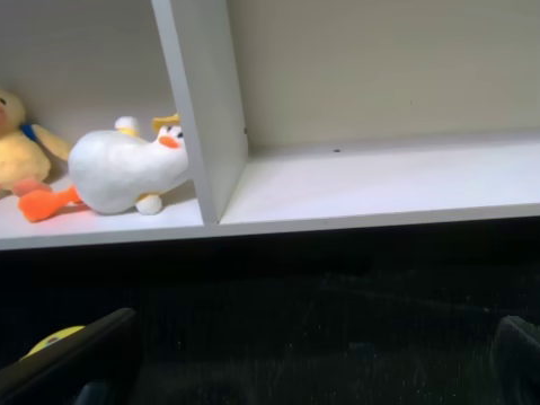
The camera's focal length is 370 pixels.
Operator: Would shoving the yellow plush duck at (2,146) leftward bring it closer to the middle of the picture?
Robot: no
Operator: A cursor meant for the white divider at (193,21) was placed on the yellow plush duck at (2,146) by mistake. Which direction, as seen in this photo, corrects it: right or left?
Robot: right
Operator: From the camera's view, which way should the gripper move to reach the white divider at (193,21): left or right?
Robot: left
